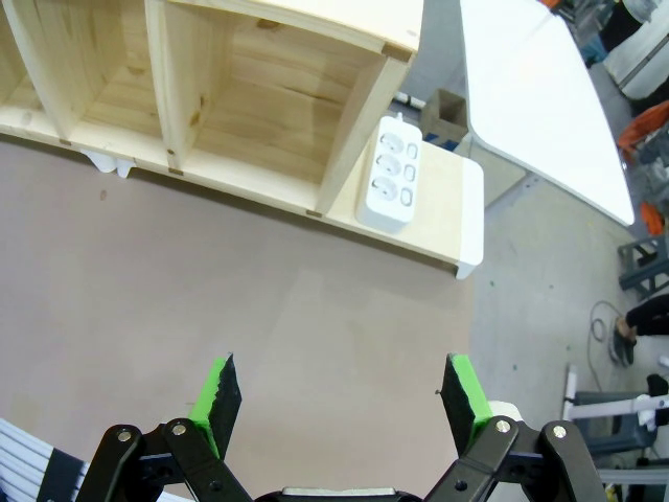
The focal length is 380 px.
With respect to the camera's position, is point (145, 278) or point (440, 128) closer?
point (145, 278)

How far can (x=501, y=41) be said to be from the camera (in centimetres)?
96.8

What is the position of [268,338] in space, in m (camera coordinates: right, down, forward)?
(-0.087, 0.102, 0.478)

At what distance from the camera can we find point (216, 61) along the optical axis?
16.41 inches

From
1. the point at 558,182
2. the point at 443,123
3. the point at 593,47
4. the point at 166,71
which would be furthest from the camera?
the point at 593,47

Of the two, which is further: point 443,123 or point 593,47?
point 593,47

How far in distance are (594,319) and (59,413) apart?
2425 mm

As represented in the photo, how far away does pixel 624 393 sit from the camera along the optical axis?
1.373m

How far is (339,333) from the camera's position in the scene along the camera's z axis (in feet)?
1.660

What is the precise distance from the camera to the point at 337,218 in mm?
506

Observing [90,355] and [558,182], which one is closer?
[90,355]

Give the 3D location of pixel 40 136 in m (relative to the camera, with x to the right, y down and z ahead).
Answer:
(-0.437, -0.181, 0.418)

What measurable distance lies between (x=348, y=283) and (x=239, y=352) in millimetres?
178

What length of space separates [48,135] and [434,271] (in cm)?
62.3

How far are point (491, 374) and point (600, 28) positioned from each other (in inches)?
146.31

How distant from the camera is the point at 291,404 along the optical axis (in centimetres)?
45.6

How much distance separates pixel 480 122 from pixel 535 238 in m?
1.426

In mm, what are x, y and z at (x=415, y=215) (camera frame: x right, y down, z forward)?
(117, -63, 545)

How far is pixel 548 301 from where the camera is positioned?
1803 millimetres

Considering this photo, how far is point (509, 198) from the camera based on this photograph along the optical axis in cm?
104.2

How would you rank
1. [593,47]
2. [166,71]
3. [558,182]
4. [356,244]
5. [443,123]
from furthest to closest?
[593,47] → [443,123] → [558,182] → [356,244] → [166,71]

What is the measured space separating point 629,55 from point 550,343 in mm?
3910

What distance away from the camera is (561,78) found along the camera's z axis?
3.315 ft
